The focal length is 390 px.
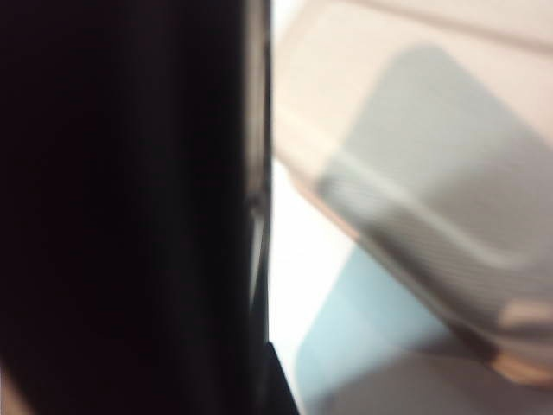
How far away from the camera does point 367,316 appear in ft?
0.575

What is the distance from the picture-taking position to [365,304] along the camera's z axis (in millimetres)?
177

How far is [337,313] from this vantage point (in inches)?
7.35

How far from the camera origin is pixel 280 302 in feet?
0.701

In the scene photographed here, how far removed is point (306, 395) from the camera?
0.188m

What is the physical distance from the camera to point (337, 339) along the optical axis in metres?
0.183

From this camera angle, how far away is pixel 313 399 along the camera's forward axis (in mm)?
184

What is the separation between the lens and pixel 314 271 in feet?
0.661

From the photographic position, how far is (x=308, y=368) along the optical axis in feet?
0.624
